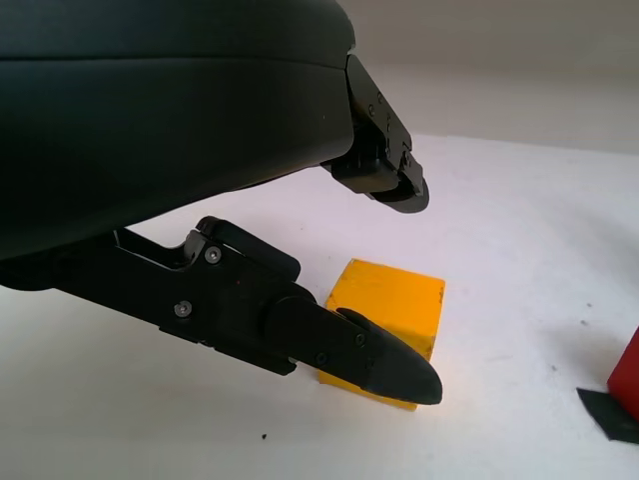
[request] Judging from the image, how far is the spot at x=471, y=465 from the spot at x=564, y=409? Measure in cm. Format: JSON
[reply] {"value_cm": 6.1}
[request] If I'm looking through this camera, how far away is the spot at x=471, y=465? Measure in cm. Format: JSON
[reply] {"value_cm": 16.4}
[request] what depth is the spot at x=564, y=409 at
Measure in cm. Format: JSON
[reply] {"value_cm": 18.8}
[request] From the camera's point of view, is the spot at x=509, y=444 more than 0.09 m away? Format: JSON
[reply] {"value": true}
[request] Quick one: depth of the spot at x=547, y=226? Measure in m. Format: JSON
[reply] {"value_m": 0.321}
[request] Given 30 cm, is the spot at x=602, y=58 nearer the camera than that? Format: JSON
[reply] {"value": false}
